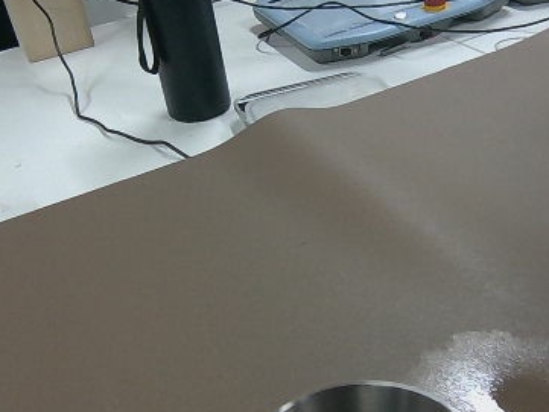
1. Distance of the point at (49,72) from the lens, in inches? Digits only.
37.8
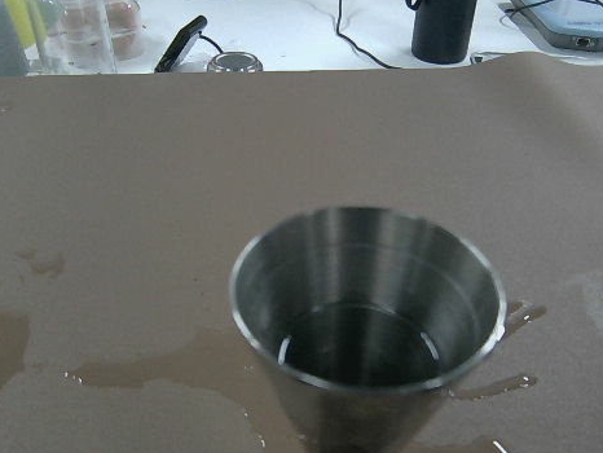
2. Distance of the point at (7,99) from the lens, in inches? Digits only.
16.5
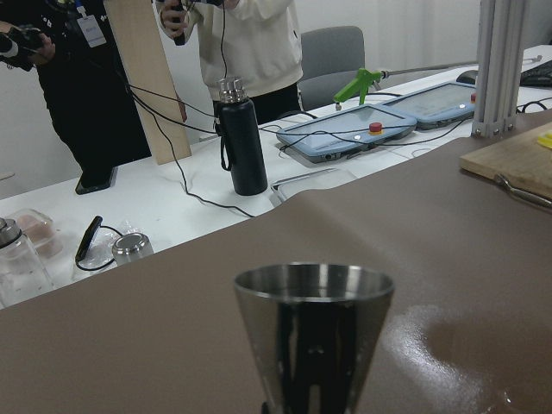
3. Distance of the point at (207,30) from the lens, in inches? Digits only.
50.3
